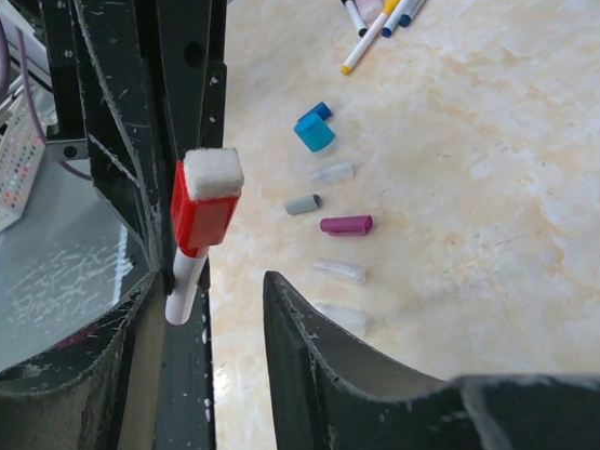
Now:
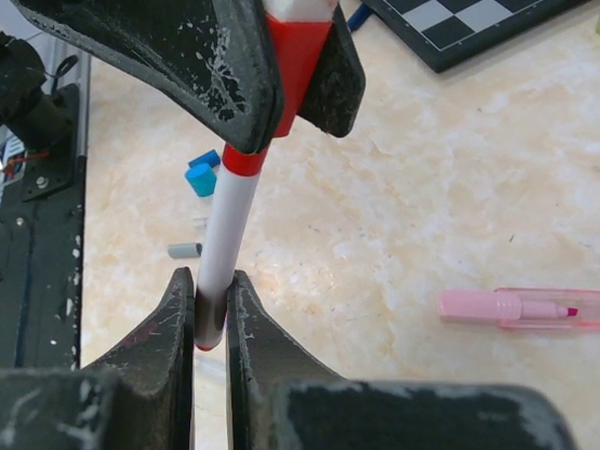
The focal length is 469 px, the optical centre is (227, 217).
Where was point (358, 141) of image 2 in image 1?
[485, 52]
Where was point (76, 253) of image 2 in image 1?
hidden
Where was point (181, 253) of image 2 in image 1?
[299, 209]
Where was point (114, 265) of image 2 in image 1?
[234, 233]
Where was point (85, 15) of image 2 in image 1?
moved
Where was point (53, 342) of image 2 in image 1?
hidden
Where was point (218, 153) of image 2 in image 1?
[327, 104]
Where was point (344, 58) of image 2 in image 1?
moved
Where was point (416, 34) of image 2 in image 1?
out of view
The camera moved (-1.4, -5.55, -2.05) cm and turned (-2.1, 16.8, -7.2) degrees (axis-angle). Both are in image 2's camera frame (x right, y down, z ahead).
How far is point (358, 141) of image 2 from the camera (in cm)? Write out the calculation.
Match in image 1: (485, 52)
Lens distortion: small
Corrected for the turn = (485, 52) rotated by (2.1, -16.8, 7.2) degrees = (346, 74)
Shift in y = 74 − 141 = -67 px
Pixels from centre = 74 − 217 = -143 px
Depth = (focal length × move down − pixels from centre × move ahead) ÷ shift = (469 × (-5.55) − (-143) × (-2.05)) ÷ (-67) = (-2602.95 − 293.15) ÷ (-67) = -2896.1 ÷ (-67) = 43.2 cm
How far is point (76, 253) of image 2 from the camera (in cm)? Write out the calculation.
Match in image 1: hidden, so can't triangulate
Depth ≈ 48.5 cm
